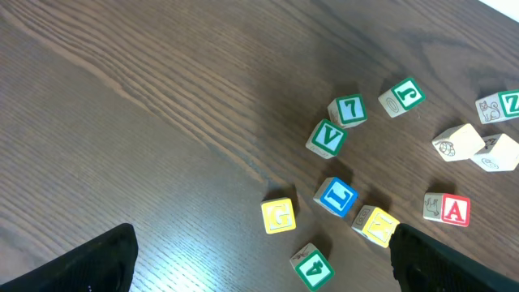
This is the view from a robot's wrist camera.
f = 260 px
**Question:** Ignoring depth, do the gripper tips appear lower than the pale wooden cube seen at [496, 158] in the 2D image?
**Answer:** Yes.

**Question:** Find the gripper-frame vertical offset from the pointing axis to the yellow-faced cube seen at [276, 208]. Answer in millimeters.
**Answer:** Move the gripper 99 millimeters down.

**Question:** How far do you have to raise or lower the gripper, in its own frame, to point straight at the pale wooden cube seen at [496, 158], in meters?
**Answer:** It's 0.063 meters down.

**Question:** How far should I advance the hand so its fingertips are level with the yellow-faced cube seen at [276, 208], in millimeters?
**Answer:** The yellow-faced cube seen at [276, 208]: 138 millimeters.

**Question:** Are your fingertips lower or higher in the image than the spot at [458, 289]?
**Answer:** The fingertips are higher in the image.

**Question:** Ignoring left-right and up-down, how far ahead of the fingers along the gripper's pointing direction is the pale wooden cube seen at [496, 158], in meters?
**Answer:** Looks like 0.176 meters.

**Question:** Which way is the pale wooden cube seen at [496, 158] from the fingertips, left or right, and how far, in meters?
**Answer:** Just about 0.253 meters to the right.

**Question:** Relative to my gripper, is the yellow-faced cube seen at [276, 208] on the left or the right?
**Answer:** Confirmed: right.

